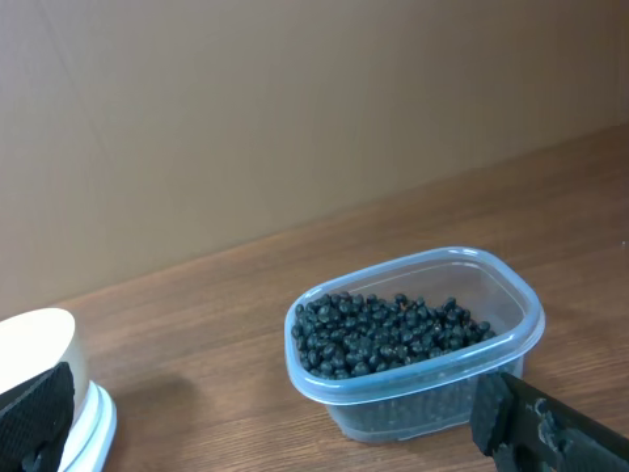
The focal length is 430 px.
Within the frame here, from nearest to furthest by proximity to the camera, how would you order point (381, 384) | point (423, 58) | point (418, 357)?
point (381, 384), point (418, 357), point (423, 58)

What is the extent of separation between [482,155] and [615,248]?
10.20 inches

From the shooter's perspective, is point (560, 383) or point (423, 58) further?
point (423, 58)

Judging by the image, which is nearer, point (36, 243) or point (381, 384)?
point (381, 384)

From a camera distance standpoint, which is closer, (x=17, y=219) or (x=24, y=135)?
(x=24, y=135)

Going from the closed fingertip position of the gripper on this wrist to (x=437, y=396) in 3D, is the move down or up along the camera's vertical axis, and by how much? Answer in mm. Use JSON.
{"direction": "down", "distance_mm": 60}

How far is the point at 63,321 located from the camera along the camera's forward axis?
13.86 inches

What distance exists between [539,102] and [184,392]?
57.6 cm

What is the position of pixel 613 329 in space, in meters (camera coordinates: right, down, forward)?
(0.215, 0.068, 0.322)

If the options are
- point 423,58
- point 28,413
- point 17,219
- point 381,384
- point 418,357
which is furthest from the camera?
point 17,219

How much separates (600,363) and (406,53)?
16.11 inches

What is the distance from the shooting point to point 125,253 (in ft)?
2.08

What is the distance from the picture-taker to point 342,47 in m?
0.54

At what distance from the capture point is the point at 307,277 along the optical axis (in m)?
0.51

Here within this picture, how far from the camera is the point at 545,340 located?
0.33 meters

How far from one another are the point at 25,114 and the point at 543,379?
636mm

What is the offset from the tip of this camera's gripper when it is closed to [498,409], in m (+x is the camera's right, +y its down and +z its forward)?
(0.046, 0.001, -0.004)

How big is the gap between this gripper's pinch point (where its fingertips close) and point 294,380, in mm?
181

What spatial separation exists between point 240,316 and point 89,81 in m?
0.35

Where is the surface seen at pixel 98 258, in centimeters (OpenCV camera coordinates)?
(-33.5, 3.6, 63.3)

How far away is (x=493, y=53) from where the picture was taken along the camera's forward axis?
0.56 m

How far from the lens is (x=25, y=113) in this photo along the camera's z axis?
0.53 metres

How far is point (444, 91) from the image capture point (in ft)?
1.89

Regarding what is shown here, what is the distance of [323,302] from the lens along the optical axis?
325 mm

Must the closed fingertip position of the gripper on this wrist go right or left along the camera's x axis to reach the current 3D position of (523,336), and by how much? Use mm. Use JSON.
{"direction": "right", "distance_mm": 123}

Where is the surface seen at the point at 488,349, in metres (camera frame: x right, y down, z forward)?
(0.094, 0.062, 0.239)

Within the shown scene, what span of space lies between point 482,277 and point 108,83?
490 millimetres
